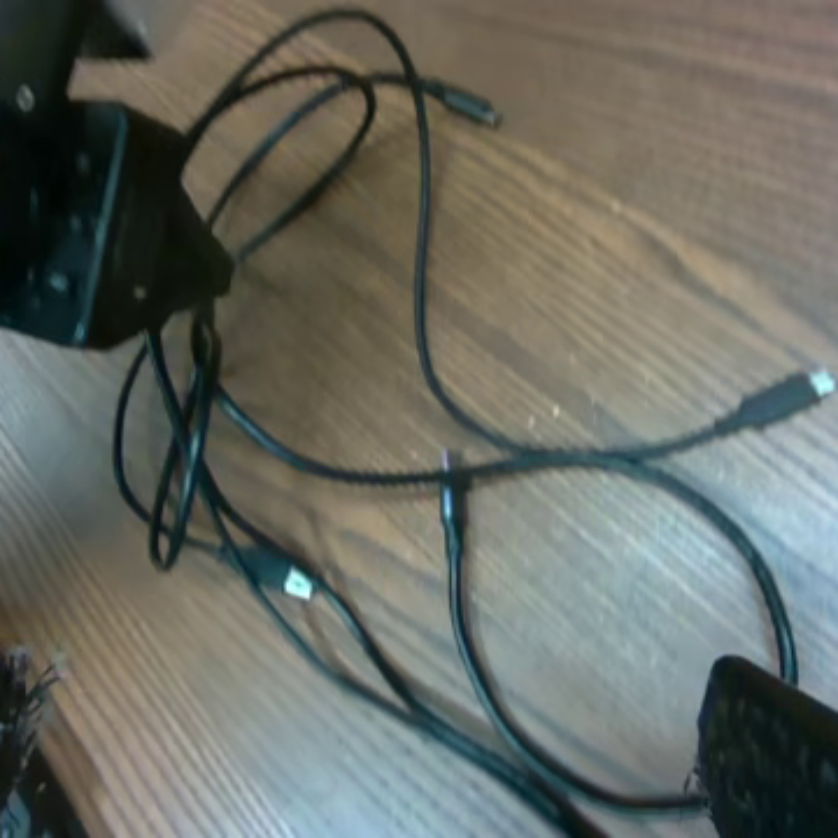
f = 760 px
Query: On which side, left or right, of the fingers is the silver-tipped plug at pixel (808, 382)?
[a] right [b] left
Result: a
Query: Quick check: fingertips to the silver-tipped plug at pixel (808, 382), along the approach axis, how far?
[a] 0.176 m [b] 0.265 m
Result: a
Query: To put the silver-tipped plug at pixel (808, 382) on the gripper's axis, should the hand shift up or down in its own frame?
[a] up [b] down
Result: b
